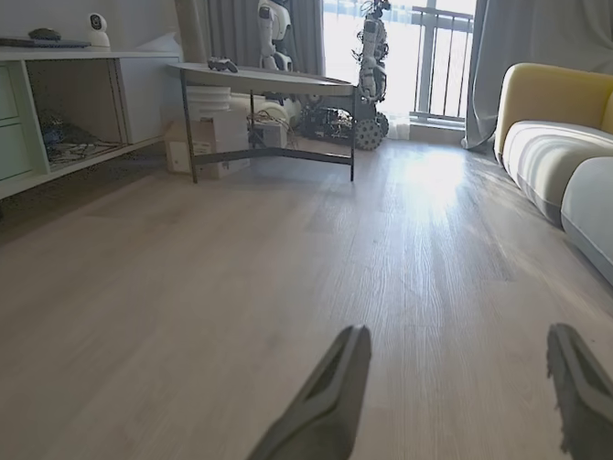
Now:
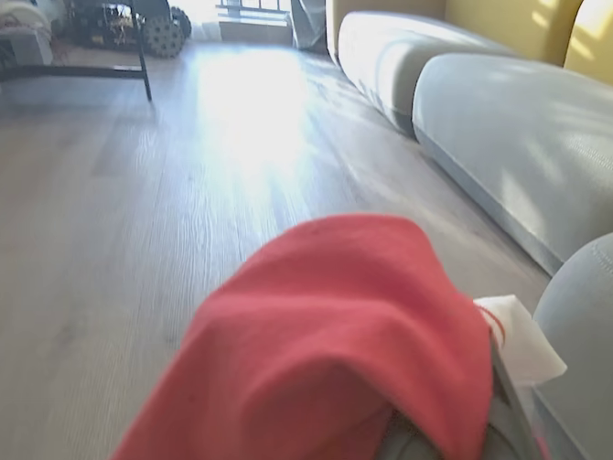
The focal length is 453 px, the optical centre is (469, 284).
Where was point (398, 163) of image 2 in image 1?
[542, 245]
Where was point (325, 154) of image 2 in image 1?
[480, 232]
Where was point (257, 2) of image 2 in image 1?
[442, 111]
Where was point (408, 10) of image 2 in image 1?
[569, 120]
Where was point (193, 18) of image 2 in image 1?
[391, 122]
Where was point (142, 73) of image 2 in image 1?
[350, 160]
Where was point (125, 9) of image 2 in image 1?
[344, 112]
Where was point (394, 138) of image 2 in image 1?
[542, 225]
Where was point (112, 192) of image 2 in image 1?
[318, 244]
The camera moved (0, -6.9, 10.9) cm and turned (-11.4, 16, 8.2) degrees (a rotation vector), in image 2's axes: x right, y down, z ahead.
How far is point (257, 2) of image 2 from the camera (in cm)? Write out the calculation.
Same point in image 1: (442, 111)
Lens distortion: too large to triangulate
Depth ~ 313.5 cm
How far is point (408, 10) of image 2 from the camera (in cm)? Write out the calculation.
Same point in image 1: (569, 120)
Lens distortion: small
With the camera's turn undone = (569, 120) rotated by (11.4, -16, -8.2) degrees = (411, 7)
Disparity in x = 411 - 408 = 3 px, too small to triangulate
Depth ~ 253.9 cm
